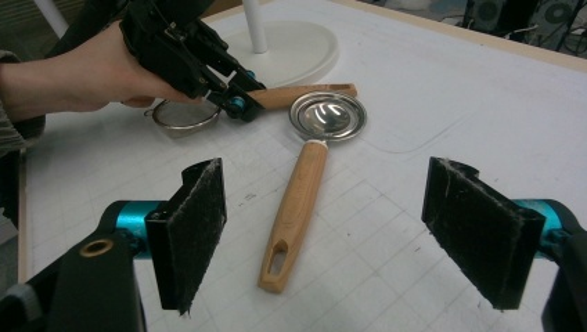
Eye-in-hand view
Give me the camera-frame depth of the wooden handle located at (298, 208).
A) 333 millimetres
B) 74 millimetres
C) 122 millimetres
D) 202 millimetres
D) 202 millimetres

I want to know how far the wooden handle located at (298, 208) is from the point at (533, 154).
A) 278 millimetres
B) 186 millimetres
B) 186 millimetres

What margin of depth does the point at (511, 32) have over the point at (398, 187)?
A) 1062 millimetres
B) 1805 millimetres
A) 1062 millimetres

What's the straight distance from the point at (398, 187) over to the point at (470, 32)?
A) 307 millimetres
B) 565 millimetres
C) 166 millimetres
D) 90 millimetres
A) 307 millimetres

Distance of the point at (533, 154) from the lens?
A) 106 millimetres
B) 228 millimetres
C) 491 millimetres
B) 228 millimetres

